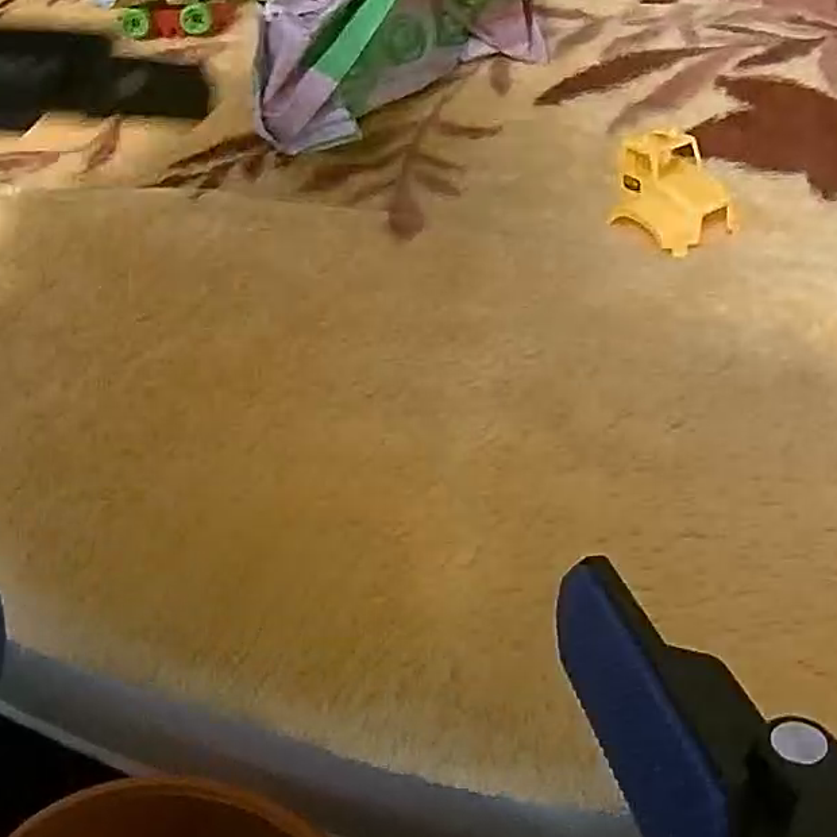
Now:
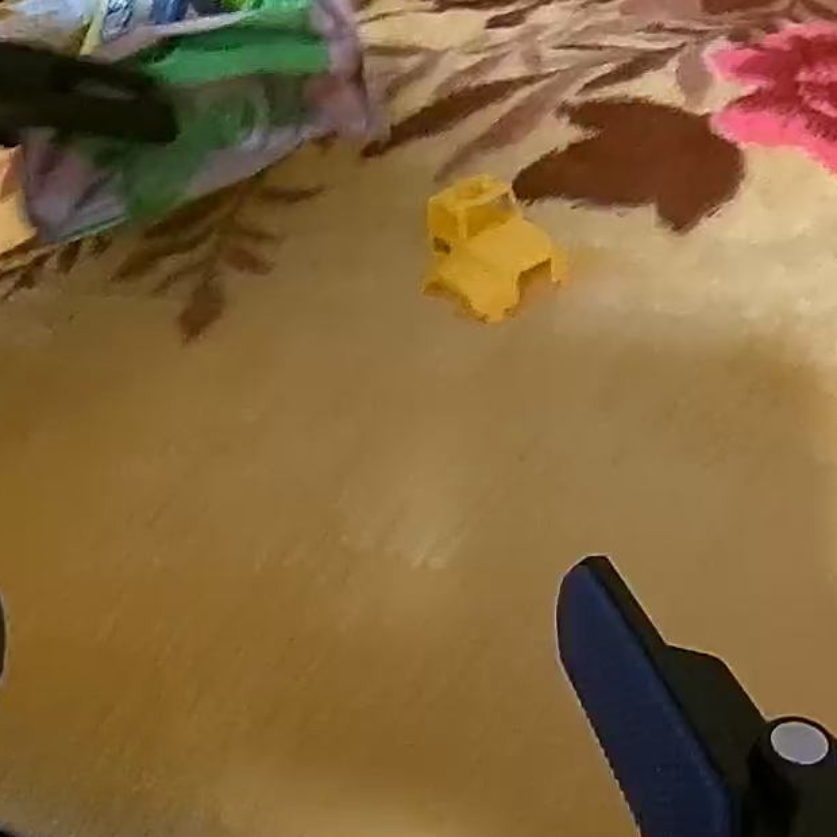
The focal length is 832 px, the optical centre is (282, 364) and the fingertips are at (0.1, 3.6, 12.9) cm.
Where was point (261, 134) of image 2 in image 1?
[429, 56]
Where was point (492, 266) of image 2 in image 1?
[679, 205]
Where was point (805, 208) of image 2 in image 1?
out of view
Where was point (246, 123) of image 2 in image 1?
[417, 46]
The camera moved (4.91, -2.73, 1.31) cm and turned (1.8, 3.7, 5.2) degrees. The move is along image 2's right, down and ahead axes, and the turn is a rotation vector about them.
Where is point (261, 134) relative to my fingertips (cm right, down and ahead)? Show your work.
In image 1: (429, 56)
Lens distortion: too large to triangulate
Estimated depth: about 32.2 cm
Right of the camera: about -0.8 cm
Down from the camera: about -9.1 cm
Offset = (right, down, depth) - fingertips = (-0.8, -9.1, 32.2) - (0.1, 3.6, 12.9) = (-0.9, -12.7, 19.3) cm
Between the fingers? no
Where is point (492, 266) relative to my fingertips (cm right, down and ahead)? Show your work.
In image 1: (679, 205)
Lens distortion: too large to triangulate
Estimated depth: about 26.4 cm
Right of the camera: about 6.9 cm
Down from the camera: about -3.2 cm
Offset = (right, down, depth) - fingertips = (6.9, -3.2, 26.4) - (0.1, 3.6, 12.9) = (6.8, -6.8, 13.5) cm
Between the fingers? no
